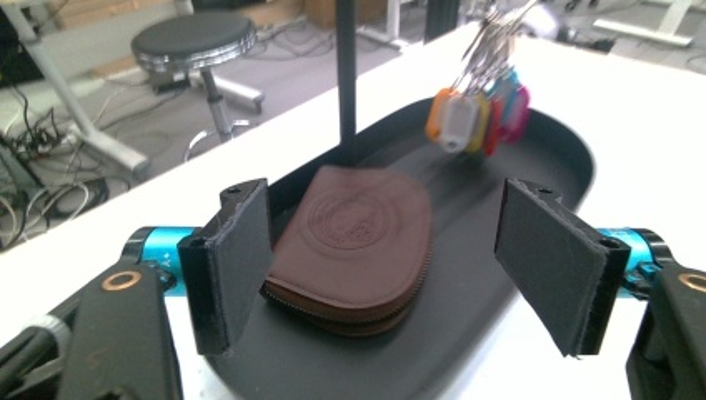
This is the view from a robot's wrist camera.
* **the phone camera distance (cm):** Not visible
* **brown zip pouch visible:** Yes
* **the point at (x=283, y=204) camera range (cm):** 25.6
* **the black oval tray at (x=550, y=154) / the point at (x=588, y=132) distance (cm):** 7.1
